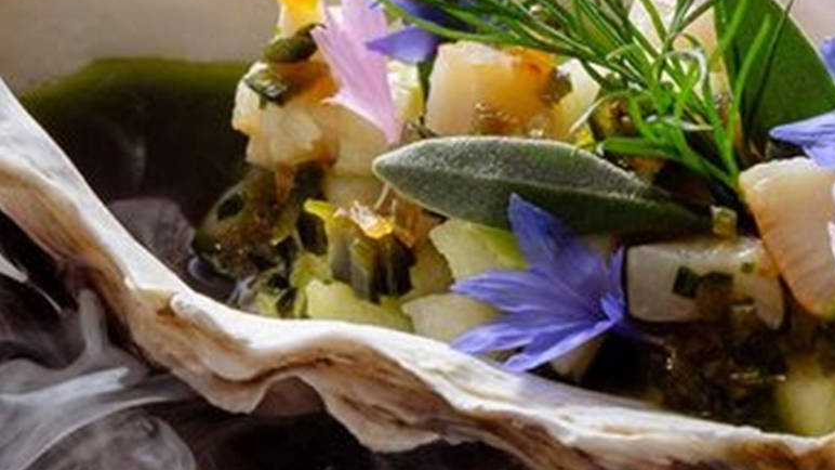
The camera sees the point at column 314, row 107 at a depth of 37.1 centimetres.
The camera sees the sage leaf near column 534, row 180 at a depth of 35.4 centimetres.
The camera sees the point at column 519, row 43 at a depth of 36.6 centimetres.
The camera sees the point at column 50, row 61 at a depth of 39.3 centimetres.
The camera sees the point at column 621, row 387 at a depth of 35.5 centimetres.
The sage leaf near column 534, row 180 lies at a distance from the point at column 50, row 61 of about 6.1 centimetres.
